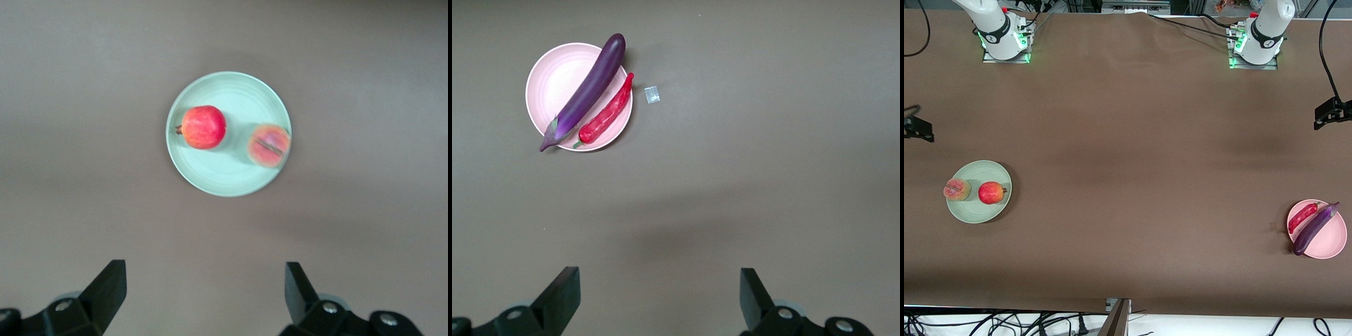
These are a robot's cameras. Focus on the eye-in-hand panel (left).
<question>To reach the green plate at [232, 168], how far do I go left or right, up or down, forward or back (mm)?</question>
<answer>Right by 26 mm, up by 19 mm and forward by 365 mm</answer>
